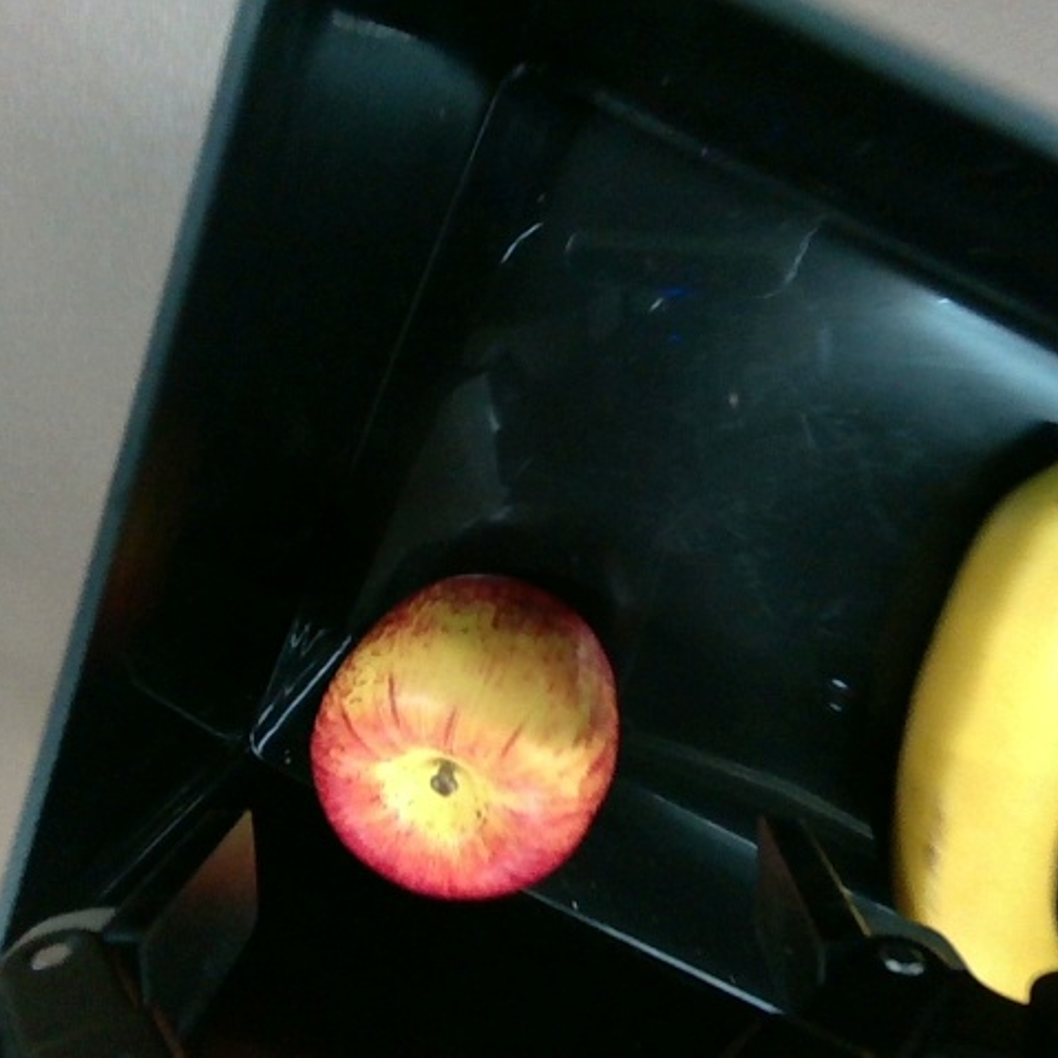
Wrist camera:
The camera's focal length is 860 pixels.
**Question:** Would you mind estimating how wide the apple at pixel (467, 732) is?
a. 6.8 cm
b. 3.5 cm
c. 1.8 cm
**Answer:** a.

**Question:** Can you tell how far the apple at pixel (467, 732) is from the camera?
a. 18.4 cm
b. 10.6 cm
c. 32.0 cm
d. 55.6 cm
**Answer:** a.

